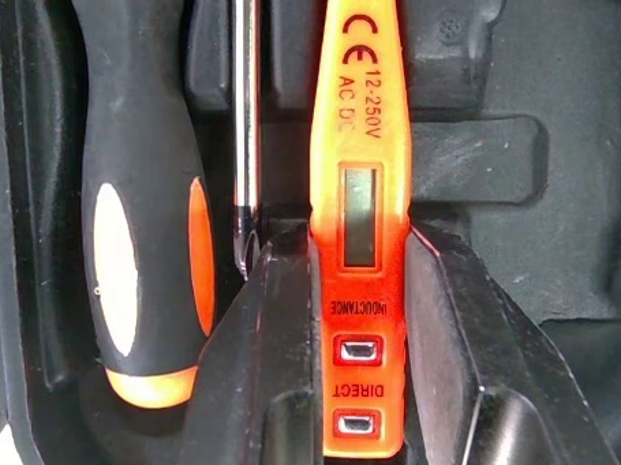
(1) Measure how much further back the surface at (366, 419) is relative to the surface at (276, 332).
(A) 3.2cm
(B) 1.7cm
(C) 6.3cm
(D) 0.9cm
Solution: A
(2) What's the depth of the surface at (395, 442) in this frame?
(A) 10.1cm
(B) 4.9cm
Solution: A
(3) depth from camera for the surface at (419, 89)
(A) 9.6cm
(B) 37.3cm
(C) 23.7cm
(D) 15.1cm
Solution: A
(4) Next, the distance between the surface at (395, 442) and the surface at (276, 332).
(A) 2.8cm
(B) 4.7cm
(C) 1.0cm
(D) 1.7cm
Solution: B
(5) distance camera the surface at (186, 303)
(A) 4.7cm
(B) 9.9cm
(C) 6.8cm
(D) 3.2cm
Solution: B
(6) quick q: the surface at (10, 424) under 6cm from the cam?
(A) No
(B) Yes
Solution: A
